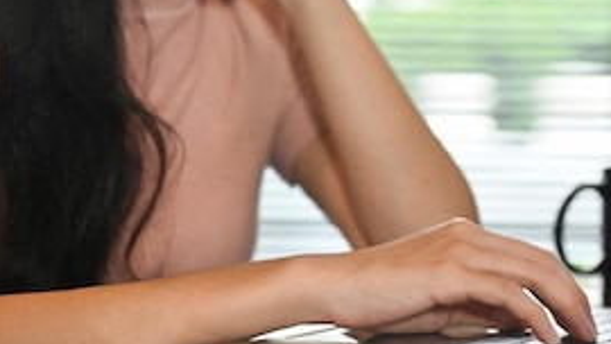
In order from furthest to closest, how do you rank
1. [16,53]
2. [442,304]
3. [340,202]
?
[340,202] > [16,53] > [442,304]

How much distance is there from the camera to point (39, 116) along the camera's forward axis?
1.48 m

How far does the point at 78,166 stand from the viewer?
150 centimetres

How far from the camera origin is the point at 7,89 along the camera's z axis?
4.82 ft

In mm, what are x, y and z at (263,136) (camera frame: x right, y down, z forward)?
(-41, -34, 1791)

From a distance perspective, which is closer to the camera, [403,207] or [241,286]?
[241,286]

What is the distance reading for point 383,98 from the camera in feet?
5.62

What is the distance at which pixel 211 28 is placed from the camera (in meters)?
1.75

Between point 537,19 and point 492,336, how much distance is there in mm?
1876

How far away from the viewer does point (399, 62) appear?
3.03 m

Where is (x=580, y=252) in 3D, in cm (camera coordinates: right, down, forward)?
(46, 14, 304)

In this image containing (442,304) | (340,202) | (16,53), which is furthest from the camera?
(340,202)

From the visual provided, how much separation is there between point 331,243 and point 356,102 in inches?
52.7

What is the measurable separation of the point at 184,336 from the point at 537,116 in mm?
1943

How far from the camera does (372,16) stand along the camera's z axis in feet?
9.90

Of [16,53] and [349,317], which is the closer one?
[349,317]

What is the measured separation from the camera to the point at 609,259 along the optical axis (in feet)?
5.19

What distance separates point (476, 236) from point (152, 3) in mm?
656

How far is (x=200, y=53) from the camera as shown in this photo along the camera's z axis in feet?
5.69

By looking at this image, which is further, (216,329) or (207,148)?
(207,148)

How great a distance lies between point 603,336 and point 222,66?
652 mm

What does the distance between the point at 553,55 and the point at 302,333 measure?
1856mm

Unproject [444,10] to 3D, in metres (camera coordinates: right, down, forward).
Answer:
(0.23, -0.27, 3.01)
